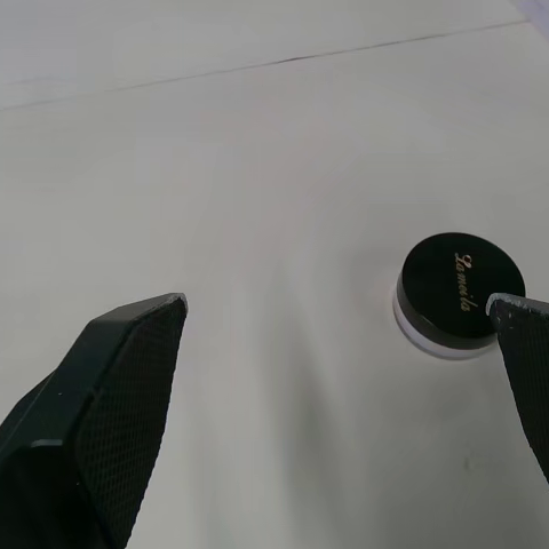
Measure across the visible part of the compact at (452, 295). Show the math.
Real size ≈ 5.6 cm
Edge pixels: (420, 346), (487, 242)
Apparent size = √((487 - 420)² + (346 - 242)²) = 124 px
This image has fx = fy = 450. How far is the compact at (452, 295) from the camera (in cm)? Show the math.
Distance from the camera = focal length × real size / apparent size = 450 × 5.6 / 124 = 20.3 cm
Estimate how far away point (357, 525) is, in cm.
16.6
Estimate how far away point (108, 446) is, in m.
0.063
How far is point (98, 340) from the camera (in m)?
0.070
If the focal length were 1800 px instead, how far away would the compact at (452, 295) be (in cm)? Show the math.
Distance from the camera = focal length × real size / apparent size = 1800 × 5.6 / 124 = 81.3 cm
